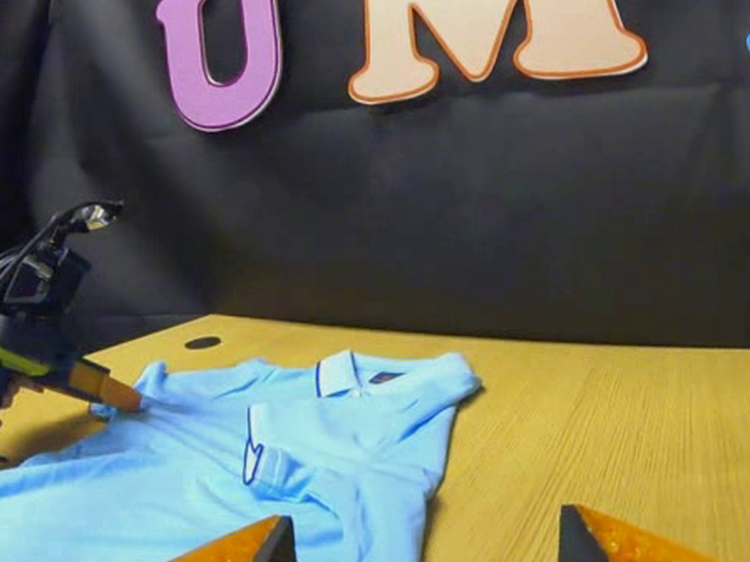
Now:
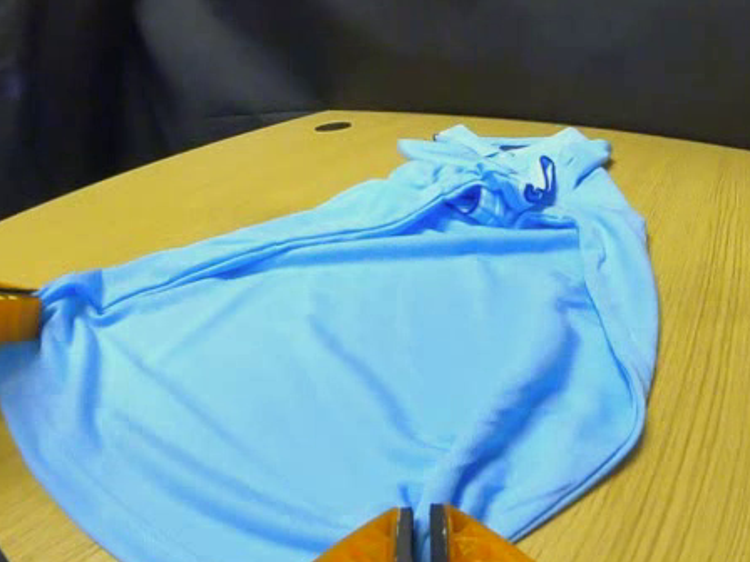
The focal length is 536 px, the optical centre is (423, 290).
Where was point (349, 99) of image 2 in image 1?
[232, 305]
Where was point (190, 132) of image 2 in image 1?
[78, 334]
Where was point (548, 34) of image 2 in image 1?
[408, 235]
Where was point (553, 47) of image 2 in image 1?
[414, 249]
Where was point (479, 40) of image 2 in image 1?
[340, 244]
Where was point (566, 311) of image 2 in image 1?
out of view
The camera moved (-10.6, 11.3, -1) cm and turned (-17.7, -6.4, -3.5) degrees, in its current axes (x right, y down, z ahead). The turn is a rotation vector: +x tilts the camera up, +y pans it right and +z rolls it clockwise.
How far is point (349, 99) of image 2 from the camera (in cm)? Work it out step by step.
Match in image 1: (232, 305)
Lens distortion: too large to triangulate
Estimated depth ≈ 86.7 cm
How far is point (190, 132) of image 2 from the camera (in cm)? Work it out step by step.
Match in image 1: (78, 334)
Lens distortion: too large to triangulate
Estimated depth ≈ 101.5 cm
